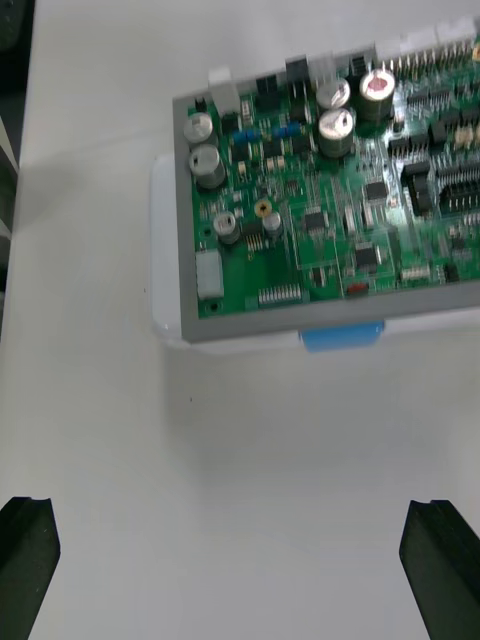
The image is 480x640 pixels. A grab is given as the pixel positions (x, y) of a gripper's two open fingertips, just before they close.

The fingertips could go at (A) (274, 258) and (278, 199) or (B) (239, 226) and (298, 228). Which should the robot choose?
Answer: A

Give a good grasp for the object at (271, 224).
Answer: [[267, 203], [269, 256]]

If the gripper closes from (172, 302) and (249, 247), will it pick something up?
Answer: No

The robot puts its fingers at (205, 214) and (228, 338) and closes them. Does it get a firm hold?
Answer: No

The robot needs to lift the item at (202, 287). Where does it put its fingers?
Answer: [[181, 278], [243, 271]]

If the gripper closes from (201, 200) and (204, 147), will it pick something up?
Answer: No

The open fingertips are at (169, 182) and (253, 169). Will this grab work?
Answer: Yes

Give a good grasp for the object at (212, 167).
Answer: [[163, 177], [261, 163]]

